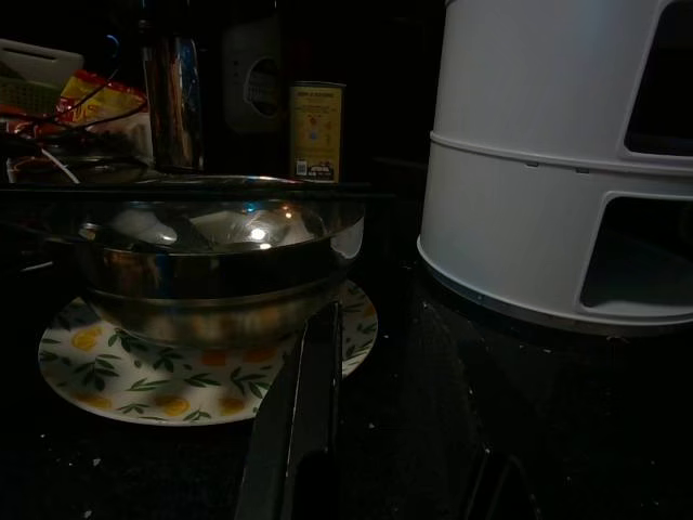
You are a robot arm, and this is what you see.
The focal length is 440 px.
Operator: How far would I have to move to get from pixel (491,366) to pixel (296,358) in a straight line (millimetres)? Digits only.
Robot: 37
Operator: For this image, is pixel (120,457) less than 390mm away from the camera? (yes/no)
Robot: yes
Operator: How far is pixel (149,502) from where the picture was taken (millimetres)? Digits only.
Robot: 157
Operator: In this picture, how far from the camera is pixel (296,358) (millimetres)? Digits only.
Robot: 84
